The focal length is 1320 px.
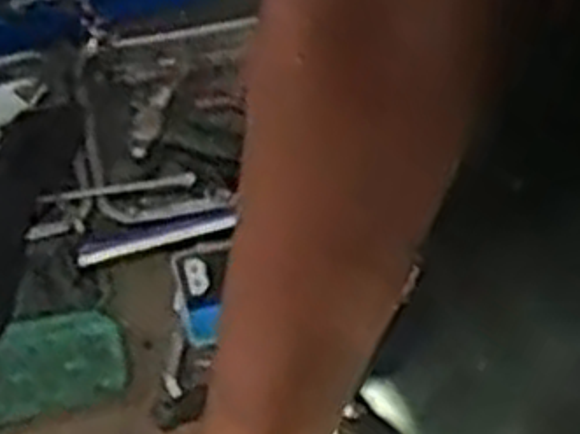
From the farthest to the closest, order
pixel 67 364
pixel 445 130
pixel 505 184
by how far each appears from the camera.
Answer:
pixel 67 364 → pixel 505 184 → pixel 445 130

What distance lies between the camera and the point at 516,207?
601 mm

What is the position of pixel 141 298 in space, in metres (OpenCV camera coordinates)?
(-0.162, 0.089, 1.440)

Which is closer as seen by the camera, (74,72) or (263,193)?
(263,193)

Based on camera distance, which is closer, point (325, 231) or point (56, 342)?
point (325, 231)

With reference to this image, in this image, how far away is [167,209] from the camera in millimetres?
1499

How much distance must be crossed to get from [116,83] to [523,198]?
3.352 feet

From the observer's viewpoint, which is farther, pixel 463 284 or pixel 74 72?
pixel 74 72

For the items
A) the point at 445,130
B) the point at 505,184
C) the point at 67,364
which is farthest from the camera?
the point at 67,364

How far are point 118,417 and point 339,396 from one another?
0.884 meters

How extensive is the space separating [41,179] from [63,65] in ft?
0.527

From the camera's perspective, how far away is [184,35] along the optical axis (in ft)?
5.217

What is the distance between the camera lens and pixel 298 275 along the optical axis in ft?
1.792

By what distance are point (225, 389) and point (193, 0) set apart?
117.6cm

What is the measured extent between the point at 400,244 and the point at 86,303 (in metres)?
0.958

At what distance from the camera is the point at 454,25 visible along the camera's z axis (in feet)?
1.656

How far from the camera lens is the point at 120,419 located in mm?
1408

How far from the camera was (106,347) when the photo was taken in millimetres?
1465

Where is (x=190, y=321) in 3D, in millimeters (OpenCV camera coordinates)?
(-109, 114, 1443)

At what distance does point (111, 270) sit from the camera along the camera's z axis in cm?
144.3

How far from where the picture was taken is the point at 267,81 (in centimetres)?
52.0

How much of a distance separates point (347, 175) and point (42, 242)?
1.005 meters

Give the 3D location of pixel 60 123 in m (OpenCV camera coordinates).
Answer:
(-0.266, -0.108, 1.551)
